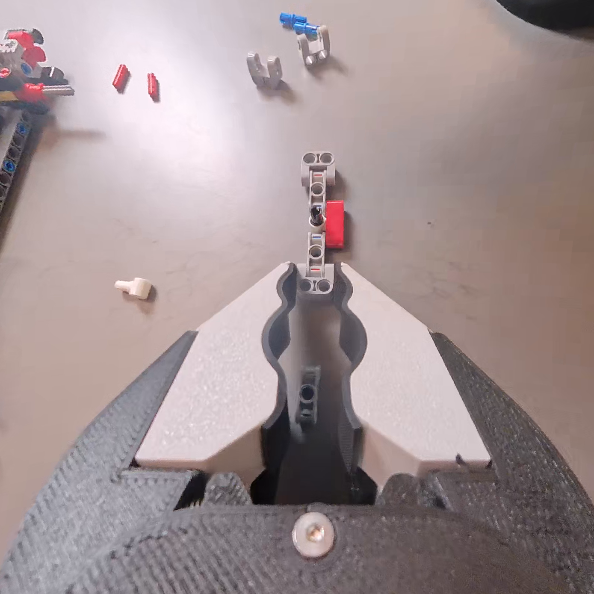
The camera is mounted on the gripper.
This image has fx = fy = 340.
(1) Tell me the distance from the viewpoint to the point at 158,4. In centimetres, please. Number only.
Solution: 22.7
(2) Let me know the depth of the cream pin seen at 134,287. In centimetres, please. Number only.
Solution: 16.0
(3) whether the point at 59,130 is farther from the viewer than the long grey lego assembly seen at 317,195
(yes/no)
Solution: Yes
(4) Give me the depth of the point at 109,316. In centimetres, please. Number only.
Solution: 16.6
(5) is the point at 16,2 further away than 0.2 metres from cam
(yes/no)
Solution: Yes
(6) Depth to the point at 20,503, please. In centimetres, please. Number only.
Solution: 14.6
